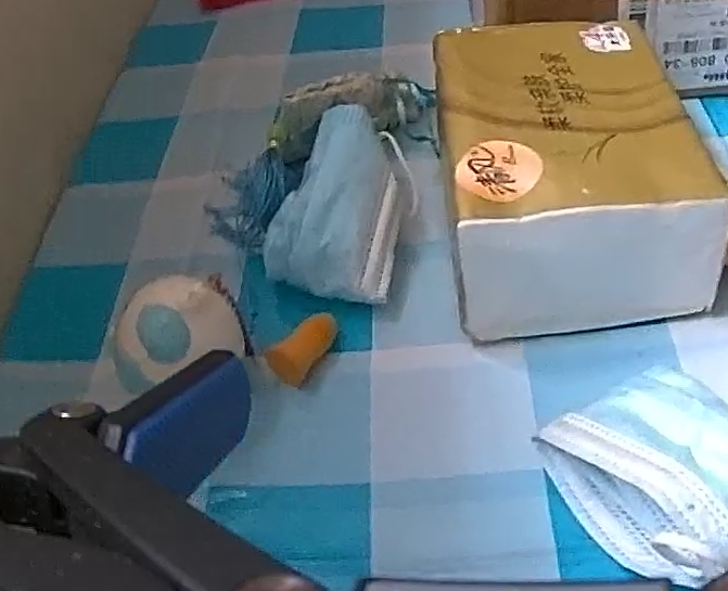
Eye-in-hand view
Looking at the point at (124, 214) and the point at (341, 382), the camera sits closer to the point at (341, 382).
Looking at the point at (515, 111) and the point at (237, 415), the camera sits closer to the point at (237, 415).
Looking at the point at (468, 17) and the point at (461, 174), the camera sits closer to the point at (461, 174).
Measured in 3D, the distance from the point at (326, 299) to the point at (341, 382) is 4.3cm.
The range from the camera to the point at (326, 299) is 32.3cm.
